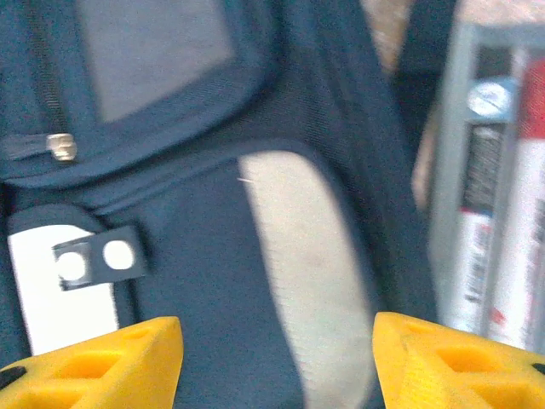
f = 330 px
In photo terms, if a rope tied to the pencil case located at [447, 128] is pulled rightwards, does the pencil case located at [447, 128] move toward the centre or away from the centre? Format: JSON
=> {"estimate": "away from the centre"}
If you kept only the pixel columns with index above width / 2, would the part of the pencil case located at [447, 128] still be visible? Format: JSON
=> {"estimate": "yes"}
